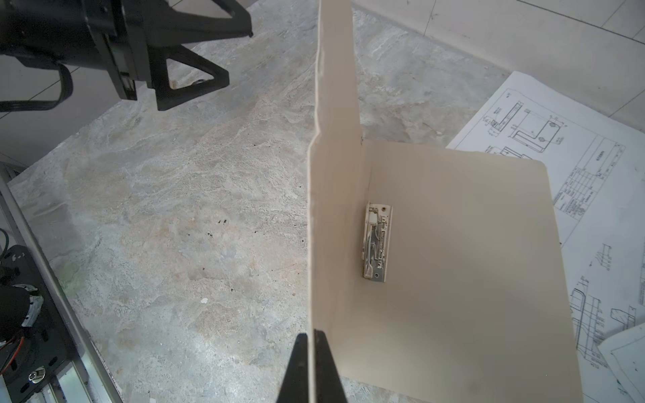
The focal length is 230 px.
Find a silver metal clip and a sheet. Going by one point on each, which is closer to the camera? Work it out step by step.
Silver metal clip: at (377, 212), depth ≈ 25.8 cm
Sheet: at (529, 122), depth ≈ 35.0 cm
Compare the depths: 25.8 < 35.0
Closer: silver metal clip
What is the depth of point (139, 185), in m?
0.377
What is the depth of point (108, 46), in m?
0.148
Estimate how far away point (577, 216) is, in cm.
29.1
